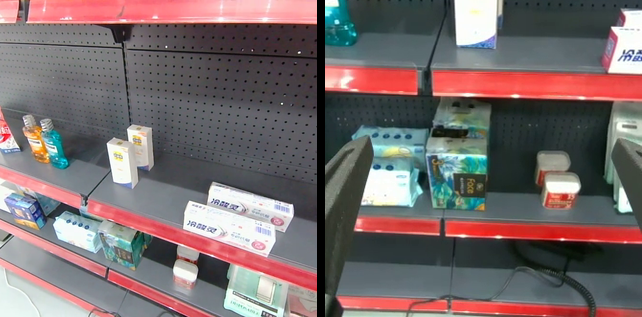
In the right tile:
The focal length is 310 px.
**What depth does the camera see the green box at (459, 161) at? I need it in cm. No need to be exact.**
About 67cm.

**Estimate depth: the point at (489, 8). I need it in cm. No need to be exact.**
About 51cm.

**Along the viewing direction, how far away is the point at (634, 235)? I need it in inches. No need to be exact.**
About 31in.

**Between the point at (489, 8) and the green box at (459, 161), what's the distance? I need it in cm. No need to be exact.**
About 30cm.

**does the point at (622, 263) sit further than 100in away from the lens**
No.

